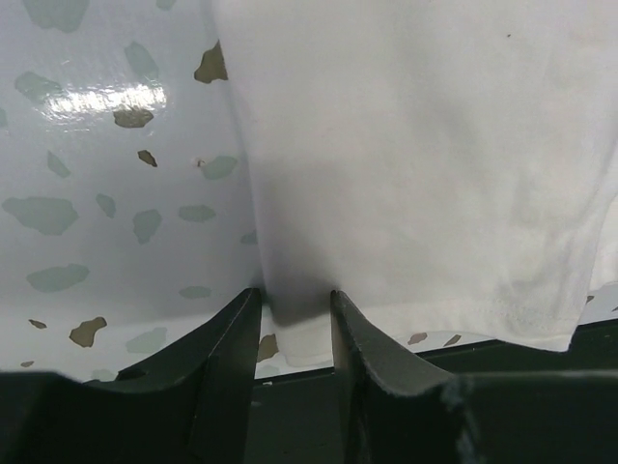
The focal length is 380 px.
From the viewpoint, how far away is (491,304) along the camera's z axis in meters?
0.17

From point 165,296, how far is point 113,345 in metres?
0.04

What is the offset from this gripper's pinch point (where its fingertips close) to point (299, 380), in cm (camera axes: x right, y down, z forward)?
(0.1, 4.7, 3.8)

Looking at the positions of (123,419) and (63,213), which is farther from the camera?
(63,213)

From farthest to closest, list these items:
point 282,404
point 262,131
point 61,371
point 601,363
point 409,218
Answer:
point 601,363 > point 282,404 > point 61,371 > point 409,218 > point 262,131

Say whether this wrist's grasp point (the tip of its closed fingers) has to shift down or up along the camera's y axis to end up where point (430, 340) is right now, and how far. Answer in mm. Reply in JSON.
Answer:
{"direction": "down", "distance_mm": 28}

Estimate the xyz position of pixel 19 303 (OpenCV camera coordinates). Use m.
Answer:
(-0.108, 0.025, 0.136)

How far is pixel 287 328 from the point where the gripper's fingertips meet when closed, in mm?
20

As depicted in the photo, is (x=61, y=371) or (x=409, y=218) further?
(x=61, y=371)

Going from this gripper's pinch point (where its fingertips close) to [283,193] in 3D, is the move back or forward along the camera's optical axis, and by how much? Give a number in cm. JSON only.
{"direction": "back", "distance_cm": 2.3}

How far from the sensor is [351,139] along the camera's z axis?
11.8cm

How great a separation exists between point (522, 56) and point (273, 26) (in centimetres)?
7.5

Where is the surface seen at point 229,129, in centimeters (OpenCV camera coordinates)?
(-2.5, -3.1, 11.1)

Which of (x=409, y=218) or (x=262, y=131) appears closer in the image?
(x=262, y=131)

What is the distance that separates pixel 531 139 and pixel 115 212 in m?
0.14

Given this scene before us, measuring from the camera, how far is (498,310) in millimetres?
171

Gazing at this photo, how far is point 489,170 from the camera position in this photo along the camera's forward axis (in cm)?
13.3

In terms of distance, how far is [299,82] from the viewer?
10.7 centimetres

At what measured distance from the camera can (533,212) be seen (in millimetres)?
146

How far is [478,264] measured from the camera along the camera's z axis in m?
0.15

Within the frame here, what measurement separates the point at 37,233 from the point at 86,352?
6.0 centimetres

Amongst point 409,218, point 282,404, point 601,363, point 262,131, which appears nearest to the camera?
point 262,131

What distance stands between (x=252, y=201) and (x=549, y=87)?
0.10m

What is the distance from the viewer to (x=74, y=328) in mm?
146

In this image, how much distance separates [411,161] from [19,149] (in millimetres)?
118

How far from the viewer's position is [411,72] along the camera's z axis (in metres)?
0.11

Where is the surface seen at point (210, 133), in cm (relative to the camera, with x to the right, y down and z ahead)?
(-3.1, -3.0, 11.1)
